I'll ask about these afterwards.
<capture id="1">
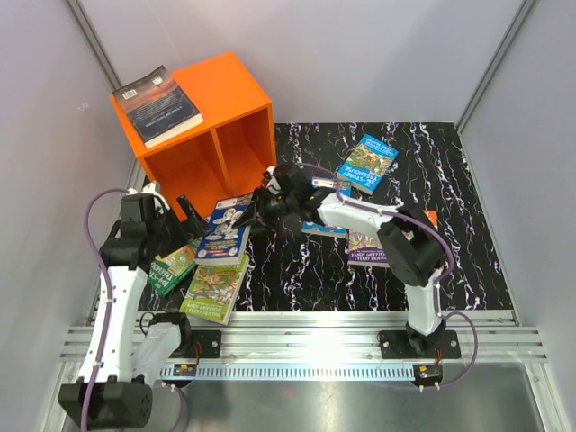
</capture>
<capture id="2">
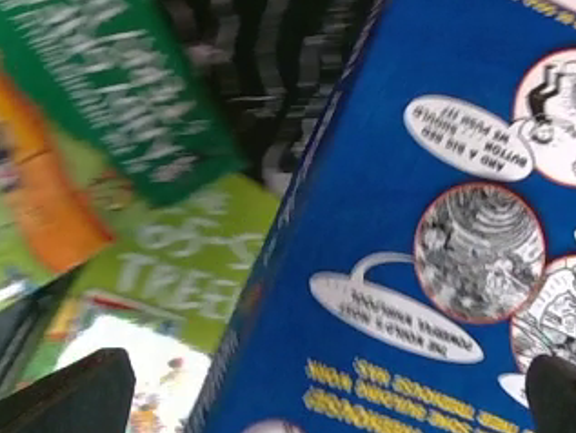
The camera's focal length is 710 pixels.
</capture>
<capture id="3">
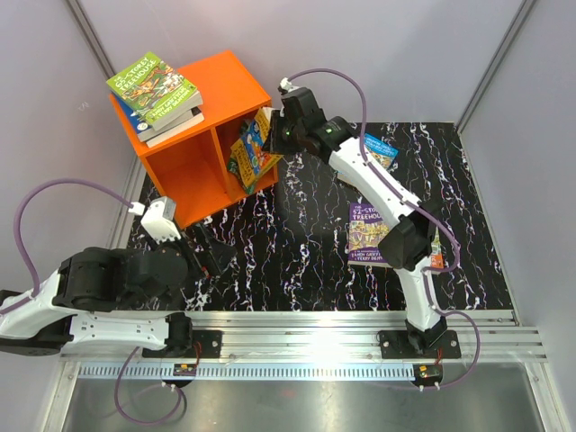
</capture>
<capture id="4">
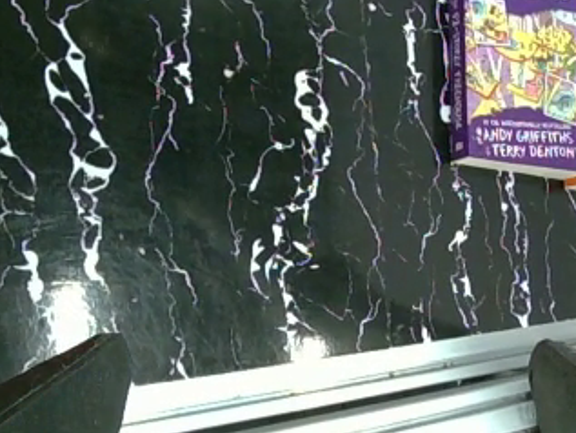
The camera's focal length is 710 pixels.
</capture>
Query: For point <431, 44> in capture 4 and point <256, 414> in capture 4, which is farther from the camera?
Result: Point <431, 44> in capture 4
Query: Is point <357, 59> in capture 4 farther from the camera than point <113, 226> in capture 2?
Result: Yes
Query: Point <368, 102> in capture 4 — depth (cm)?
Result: 53.2 cm
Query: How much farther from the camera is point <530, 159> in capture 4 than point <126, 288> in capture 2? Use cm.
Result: 29.9 cm
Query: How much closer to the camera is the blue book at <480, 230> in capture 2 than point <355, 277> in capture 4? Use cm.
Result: 31.6 cm
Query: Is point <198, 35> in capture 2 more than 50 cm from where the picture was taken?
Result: No
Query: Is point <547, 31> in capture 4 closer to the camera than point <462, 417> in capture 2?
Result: No
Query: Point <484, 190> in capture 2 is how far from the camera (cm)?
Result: 19.2 cm
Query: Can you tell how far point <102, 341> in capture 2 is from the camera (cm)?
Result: 27.2 cm
